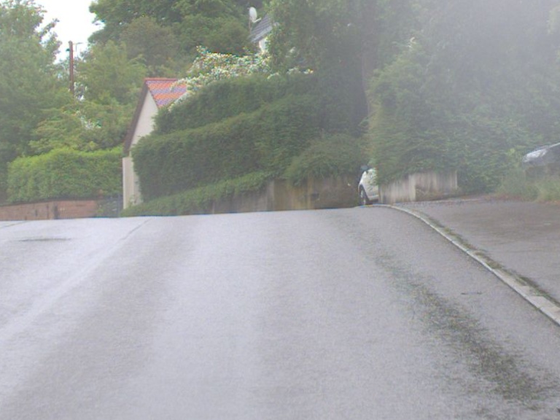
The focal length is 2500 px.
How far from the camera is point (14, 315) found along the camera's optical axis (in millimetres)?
19289

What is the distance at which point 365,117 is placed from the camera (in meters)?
75.4

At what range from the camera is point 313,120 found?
74604 millimetres

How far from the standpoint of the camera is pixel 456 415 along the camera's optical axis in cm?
1234

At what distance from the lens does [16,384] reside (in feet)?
46.7

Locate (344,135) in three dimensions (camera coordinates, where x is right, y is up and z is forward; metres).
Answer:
(1.92, 2.20, 74.34)

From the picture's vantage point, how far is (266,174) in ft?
253

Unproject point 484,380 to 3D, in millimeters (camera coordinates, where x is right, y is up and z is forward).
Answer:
(1141, -948, 13966)

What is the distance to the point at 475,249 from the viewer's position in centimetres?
2632

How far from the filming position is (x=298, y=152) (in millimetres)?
75552

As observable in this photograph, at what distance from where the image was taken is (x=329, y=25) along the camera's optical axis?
74.8 m
